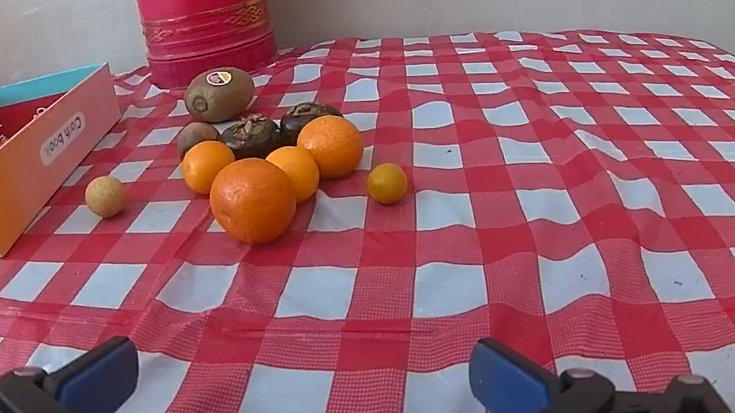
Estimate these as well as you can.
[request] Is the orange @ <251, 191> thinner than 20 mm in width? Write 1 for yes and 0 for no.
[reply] 0
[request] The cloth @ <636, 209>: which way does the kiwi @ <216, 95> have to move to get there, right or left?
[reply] Right.
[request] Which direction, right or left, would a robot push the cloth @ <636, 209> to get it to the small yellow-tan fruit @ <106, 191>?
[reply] Left.
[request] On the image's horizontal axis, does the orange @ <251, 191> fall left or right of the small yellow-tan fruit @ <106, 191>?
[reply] Right.
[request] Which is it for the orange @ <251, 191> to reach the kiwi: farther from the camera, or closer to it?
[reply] Farther.
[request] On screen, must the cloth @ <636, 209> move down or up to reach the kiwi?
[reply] Up.
